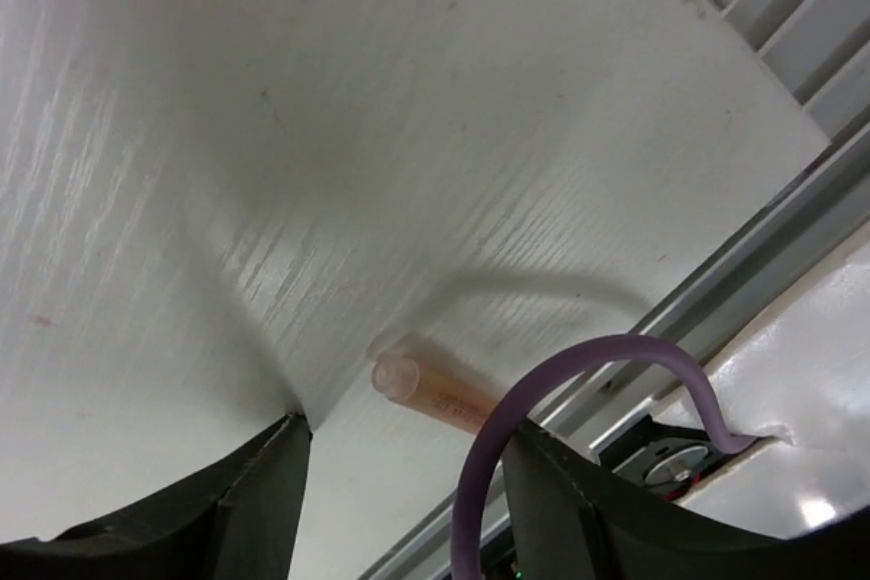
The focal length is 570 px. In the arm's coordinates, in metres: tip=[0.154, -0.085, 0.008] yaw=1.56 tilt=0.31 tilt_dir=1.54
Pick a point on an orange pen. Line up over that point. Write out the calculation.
Orange pen: at (444, 395)
Where the gripper would land: (393, 405)
Gap right in the picture ~ 0.012 m
Gap up in the picture ~ 0.006 m
Picture right, in the arm's axes = (cos(yaw), sin(yaw)) = (cos(1.56), sin(1.56)) = (0.011, 1.000)
Picture up, in the arm's axes = (-sin(yaw), cos(yaw)) = (-1.000, 0.011)
Move = gap right * picture right + gap up * picture up = 0.012 * (0.011, 1.000) + 0.006 * (-1.000, 0.011) = (-0.006, 0.012) m
Target = tip + move = (0.154, -0.085) + (-0.006, 0.012) = (0.148, -0.073) m
Length of the move = sqrt((-0.006)**2 + 0.012**2) = 0.013 m
Lined up before the move (within 0.02 m)? 0.013 < 0.02, so yes
